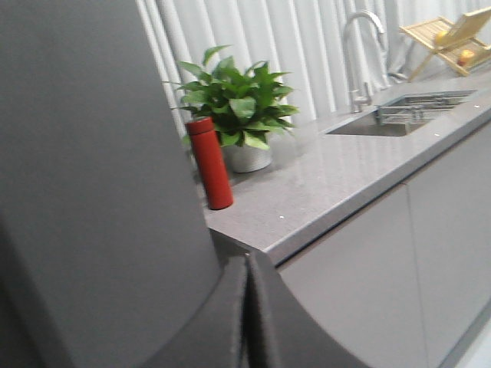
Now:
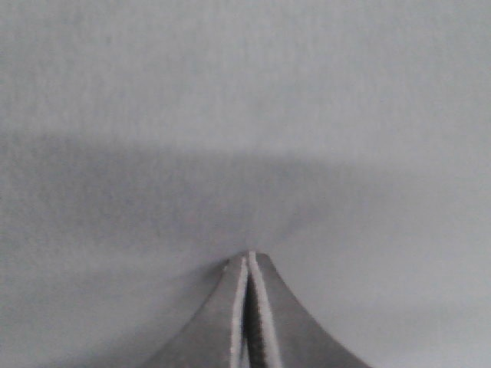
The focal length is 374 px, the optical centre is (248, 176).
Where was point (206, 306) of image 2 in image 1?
on the gripper
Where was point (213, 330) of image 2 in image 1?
on the gripper
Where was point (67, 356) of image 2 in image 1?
out of view
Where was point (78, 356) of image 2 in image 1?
out of view
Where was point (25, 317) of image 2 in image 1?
out of view
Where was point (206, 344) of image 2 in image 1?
on the gripper
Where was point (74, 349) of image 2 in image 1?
out of view
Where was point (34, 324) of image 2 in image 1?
out of view
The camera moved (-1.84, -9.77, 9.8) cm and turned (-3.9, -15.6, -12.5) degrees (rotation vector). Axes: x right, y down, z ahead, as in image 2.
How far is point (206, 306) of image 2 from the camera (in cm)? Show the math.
Same point in image 1: it moves with the camera, so can't triangulate
Depth: about 8.3 cm
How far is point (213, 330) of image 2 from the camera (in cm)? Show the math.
Same point in image 1: it moves with the camera, so can't triangulate
Depth: about 7.4 cm
